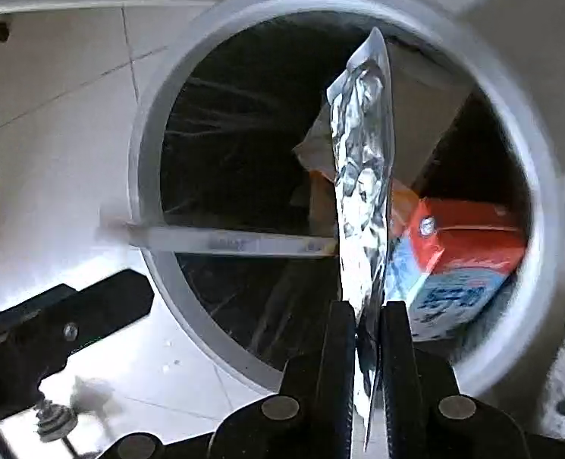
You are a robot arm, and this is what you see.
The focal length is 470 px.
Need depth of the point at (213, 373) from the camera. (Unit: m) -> Close to 0.717 m.
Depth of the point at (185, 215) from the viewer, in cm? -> 31.5 cm or so.
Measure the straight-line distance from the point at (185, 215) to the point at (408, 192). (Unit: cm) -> About 15.4 cm.
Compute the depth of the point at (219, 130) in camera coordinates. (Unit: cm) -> 30.8 cm from the camera.
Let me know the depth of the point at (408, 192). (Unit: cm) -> 23.6 cm, roughly.
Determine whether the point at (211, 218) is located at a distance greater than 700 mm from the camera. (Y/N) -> N
